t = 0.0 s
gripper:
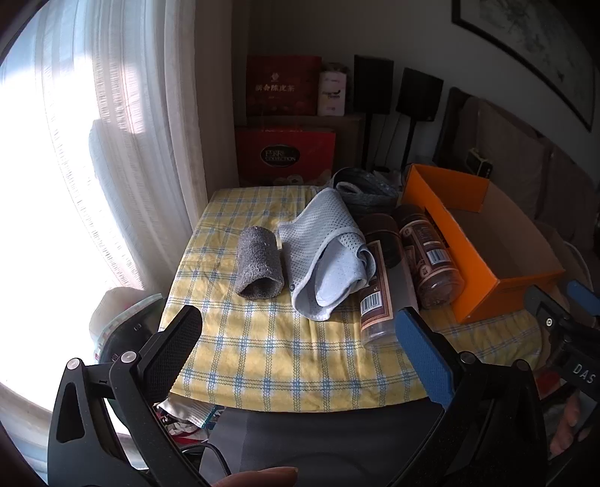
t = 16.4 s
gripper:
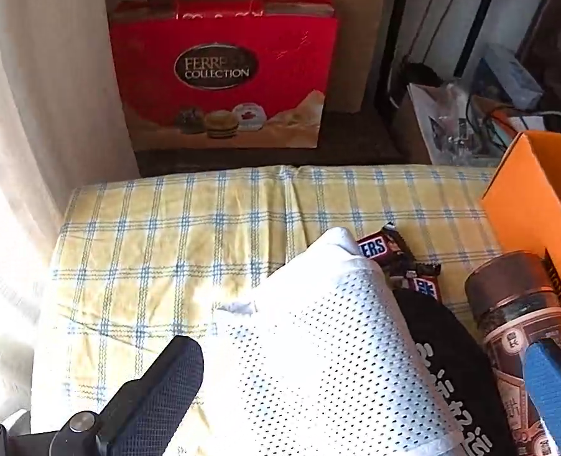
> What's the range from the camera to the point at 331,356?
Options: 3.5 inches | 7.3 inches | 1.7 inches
7.3 inches
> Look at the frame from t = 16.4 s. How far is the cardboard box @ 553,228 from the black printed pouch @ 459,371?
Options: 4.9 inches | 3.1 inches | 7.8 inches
4.9 inches
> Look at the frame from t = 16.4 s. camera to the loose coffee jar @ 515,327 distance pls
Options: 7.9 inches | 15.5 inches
7.9 inches
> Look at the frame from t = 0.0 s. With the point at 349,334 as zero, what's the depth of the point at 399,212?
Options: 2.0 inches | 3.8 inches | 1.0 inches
3.8 inches
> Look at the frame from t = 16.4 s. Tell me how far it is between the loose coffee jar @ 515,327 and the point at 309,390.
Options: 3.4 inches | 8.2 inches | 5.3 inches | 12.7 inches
5.3 inches
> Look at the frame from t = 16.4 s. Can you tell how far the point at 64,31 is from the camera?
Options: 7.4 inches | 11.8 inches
11.8 inches
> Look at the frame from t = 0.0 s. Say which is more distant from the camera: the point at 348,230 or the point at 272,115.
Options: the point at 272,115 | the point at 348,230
the point at 272,115
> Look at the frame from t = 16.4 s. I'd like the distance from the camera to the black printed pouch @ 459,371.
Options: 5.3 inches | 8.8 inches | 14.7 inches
8.8 inches
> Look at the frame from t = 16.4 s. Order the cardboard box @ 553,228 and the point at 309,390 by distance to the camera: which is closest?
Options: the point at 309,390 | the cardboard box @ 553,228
the point at 309,390
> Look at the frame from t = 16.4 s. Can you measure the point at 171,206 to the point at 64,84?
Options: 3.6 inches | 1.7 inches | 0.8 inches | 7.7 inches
7.7 inches
